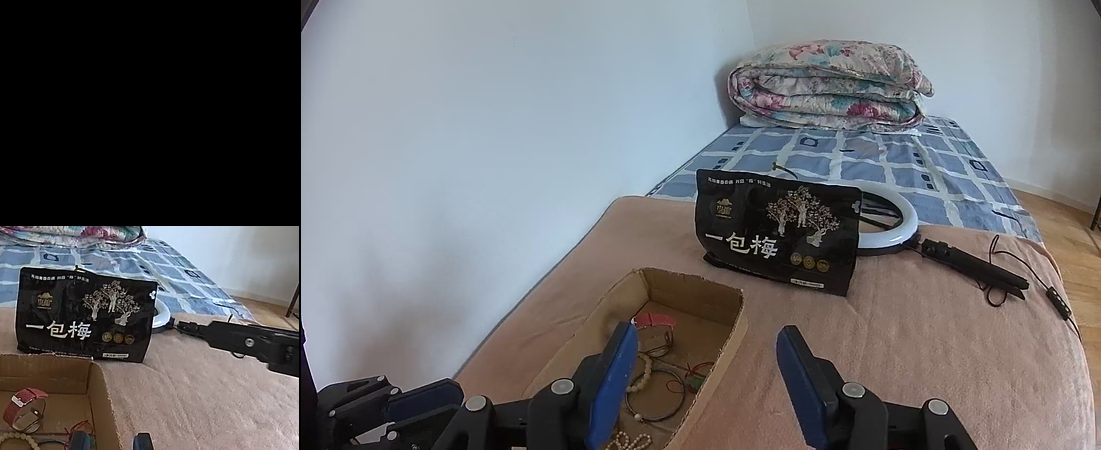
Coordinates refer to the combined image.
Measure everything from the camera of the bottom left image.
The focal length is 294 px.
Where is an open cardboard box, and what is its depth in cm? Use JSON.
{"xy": [104, 401], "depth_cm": 37.2}
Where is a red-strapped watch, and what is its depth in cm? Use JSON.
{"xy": [28, 399], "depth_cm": 33.6}
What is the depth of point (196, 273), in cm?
119.2
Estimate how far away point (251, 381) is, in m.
0.563
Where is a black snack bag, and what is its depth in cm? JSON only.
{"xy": [85, 321], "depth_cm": 49.7}
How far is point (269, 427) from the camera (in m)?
0.453
